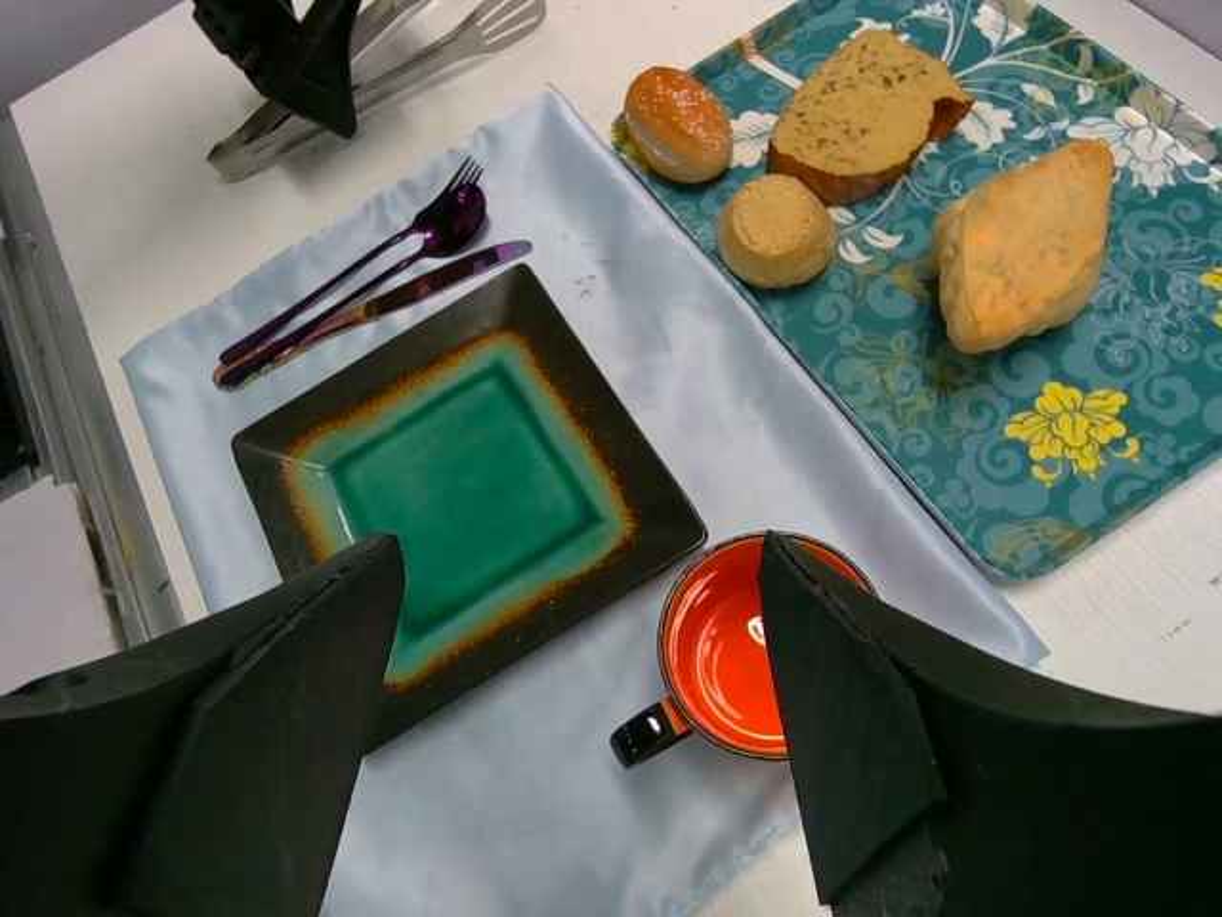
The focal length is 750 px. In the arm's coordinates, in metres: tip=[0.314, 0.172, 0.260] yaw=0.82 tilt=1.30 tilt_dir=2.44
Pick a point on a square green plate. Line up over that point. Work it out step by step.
Square green plate: pixel (478, 440)
Where the gripper would land: (658, 672)
Error right in the picture ≈ -0.110 m
Error up in the picture ≈ 0.142 m
Picture right, in the arm's axes = (cos(yaw), sin(yaw)) = (cos(0.82), sin(0.82)) = (0.682, 0.731)
Picture up, in the arm's axes = (-sin(yaw), cos(yaw)) = (-0.731, 0.682)
Move = error right * picture right + error up * picture up = -0.110 * (0.682, 0.731) + 0.142 * (-0.731, 0.682) = (-0.179, 0.016) m
New position = tip + move = (0.314, 0.172) + (-0.179, 0.016) = (0.135, 0.188) m
Distance to move = sqrt((-0.179)^2 + 0.016^2) = 0.180 m
Lined up already (within 0.02 m)? 0.180 >= 0.02, so no
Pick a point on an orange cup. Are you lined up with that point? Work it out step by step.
Orange cup: pixel (718, 698)
Where the gripper would land: (658, 672)
Error right in the picture ≈ 0.022 m
Error up in the picture ≈ -0.003 m
Picture right, in the arm's axes = (cos(yaw), sin(yaw)) = (cos(0.82), sin(0.82)) = (0.682, 0.731)
Picture up, in the arm's axes = (-sin(yaw), cos(yaw)) = (-0.731, 0.682)
Move = error right * picture right + error up * picture up = 0.022 * (0.682, 0.731) + (-0.003) * (-0.731, 0.682) = (0.017, 0.014) m
New position = tip + move = (0.314, 0.172) + (0.017, 0.014) = (0.331, 0.186) m
Distance to move = sqrt(0.017^2 + 0.014^2) = 0.022 m
Lined up (within 0.02 m)? 0.022 >= 0.02, so no
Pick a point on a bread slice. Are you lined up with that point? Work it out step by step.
Bread slice: pixel (854, 125)
Where the gripper would land: (658, 672)
Error right in the picture ≈ 0.116 m
Error up in the picture ≈ 0.319 m
Picture right, in the arm's axes = (cos(yaw), sin(yaw)) = (cos(0.82), sin(0.82)) = (0.682, 0.731)
Picture up, in the arm's axes = (-sin(yaw), cos(yaw)) = (-0.731, 0.682)
Move = error right * picture right + error up * picture up = 0.116 * (0.682, 0.731) + 0.319 * (-0.731, 0.682) = (-0.154, 0.302) m
New position = tip + move = (0.314, 0.172) + (-0.154, 0.302) = (0.160, 0.474) m
Distance to move = sqrt((-0.154)^2 + 0.302^2) = 0.339 m
Lined up (within 0.02 m)? 0.339 >= 0.02, so no
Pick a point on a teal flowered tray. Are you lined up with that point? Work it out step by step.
Teal flowered tray: pixel (1037, 444)
Where the gripper would land: (658, 672)
Error right in the picture ≈ 0.188 m
Error up in the picture ≈ 0.121 m
Picture right, in the arm's axes = (cos(yaw), sin(yaw)) = (cos(0.82), sin(0.82)) = (0.682, 0.731)
Picture up, in the arm's axes = (-sin(yaw), cos(yaw)) = (-0.731, 0.682)
Move = error right * picture right + error up * picture up = 0.188 * (0.682, 0.731) + 0.121 * (-0.731, 0.682) = (0.040, 0.220) m
New position = tip + move = (0.314, 0.172) + (0.040, 0.220) = (0.354, 0.392) m
Distance to move = sqrt(0.040^2 + 0.220^2) = 0.224 m
Lined up (within 0.02 m)? 0.224 >= 0.02, so no
